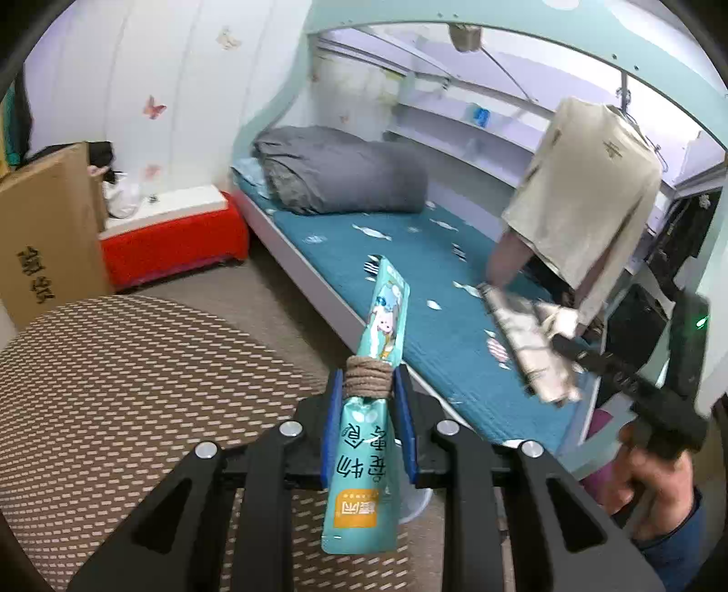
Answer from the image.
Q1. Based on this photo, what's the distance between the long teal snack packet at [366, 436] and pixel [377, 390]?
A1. About 20 millimeters

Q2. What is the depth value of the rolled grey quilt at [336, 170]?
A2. About 1161 millimeters

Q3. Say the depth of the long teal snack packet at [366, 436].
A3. About 96 millimeters

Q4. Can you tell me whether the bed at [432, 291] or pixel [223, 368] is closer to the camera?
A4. Pixel [223, 368]

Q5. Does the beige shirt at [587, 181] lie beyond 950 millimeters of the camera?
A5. No

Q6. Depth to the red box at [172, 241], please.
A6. About 1081 millimeters

